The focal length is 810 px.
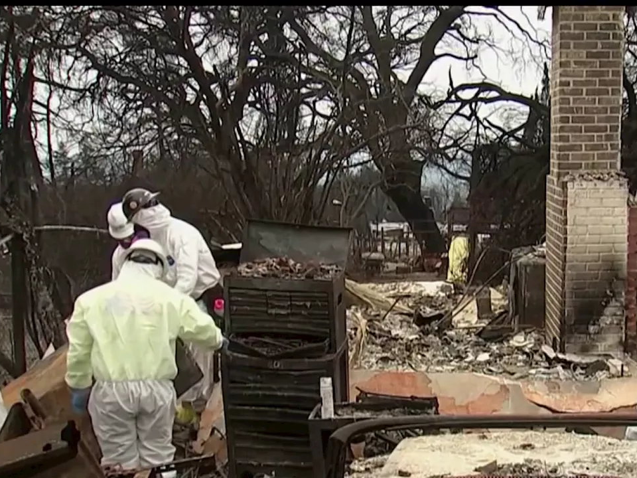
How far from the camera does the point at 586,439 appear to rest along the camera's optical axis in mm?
3643

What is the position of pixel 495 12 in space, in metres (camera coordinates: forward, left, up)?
(13.35, -2.92, 3.72)

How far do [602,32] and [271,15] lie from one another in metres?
6.04

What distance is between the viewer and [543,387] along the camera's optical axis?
6585mm

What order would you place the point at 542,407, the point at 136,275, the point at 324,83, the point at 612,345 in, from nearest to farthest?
the point at 136,275 → the point at 542,407 → the point at 612,345 → the point at 324,83

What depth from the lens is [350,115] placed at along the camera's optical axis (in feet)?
38.1

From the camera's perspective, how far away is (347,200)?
12291 mm

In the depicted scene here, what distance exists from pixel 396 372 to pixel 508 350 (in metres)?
1.50

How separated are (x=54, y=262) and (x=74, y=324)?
25.2 ft

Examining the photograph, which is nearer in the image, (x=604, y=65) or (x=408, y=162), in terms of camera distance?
(x=604, y=65)

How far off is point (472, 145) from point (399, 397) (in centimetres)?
996

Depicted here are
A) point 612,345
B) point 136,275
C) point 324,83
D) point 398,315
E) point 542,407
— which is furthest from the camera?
point 324,83

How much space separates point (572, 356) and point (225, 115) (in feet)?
21.0

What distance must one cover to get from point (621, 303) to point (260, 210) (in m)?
5.17

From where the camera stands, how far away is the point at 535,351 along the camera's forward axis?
763cm

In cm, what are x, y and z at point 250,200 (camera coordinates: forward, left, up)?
(1113, 93, 53)

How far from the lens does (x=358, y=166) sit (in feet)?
40.3

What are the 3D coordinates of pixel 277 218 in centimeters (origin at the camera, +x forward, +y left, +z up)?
(1069, 53, 27)

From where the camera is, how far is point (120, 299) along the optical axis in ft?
14.5

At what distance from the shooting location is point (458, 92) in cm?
1397

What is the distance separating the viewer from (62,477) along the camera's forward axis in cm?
219

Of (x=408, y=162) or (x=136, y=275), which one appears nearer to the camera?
(x=136, y=275)

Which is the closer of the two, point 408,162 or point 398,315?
point 398,315
